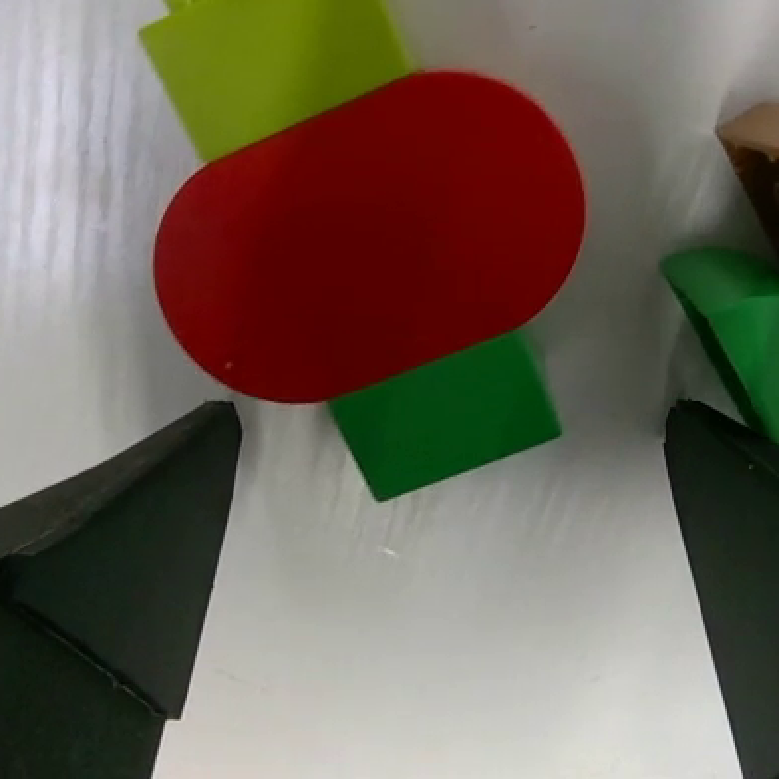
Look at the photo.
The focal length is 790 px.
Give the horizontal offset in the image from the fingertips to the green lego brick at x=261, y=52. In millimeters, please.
24 to the left

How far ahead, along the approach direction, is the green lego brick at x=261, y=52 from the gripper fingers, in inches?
0.5

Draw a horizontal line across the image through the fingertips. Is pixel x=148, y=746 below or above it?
below

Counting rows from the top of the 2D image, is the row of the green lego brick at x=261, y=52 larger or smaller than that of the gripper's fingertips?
smaller

